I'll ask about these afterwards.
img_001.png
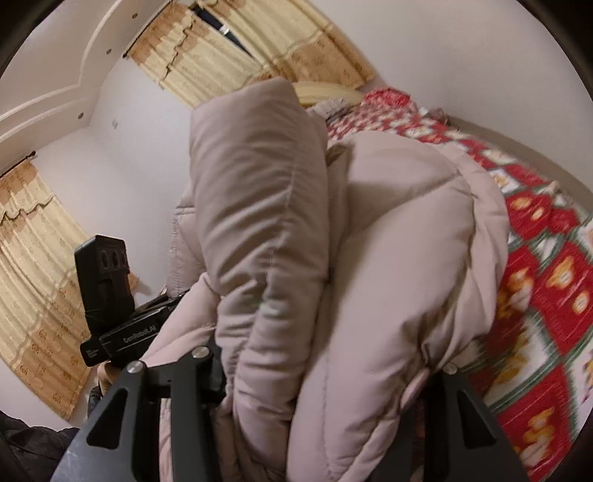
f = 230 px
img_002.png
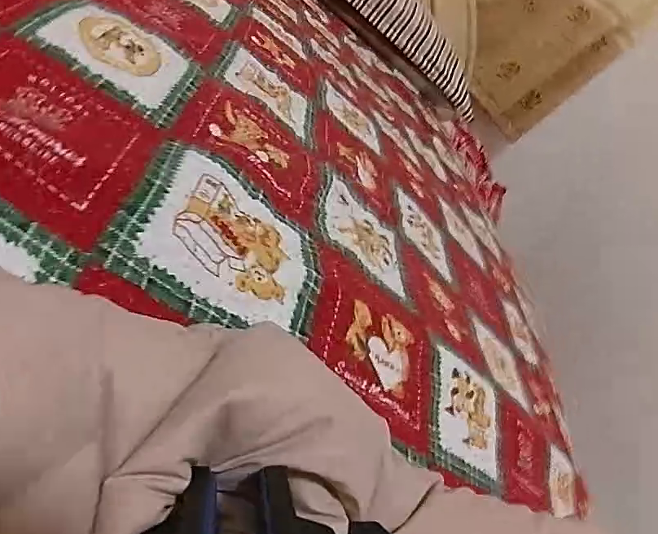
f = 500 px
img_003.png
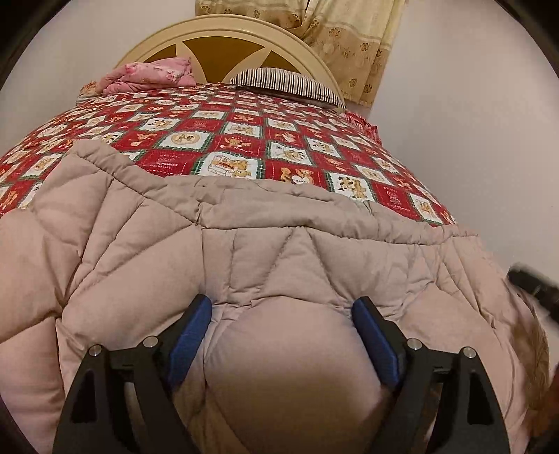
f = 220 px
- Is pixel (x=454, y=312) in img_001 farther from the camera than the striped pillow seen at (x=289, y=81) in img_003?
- no
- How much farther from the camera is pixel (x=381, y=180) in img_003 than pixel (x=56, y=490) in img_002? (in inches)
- 11.5 inches
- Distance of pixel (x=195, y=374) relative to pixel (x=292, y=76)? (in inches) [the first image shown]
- about 77.9 inches
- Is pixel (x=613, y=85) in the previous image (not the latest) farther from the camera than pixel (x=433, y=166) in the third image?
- yes
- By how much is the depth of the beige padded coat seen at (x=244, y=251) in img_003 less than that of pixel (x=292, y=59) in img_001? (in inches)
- 46.2 inches
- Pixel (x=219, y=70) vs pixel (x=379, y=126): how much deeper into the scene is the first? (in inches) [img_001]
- about 26.9 inches
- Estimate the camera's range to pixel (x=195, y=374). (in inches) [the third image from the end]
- about 2.7 inches
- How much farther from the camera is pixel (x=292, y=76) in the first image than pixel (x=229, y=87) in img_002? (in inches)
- 44.8 inches
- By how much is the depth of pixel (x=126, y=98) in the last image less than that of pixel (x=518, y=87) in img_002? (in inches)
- 35.1 inches
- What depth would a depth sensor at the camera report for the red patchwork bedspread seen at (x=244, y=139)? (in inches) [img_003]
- about 13.3 inches
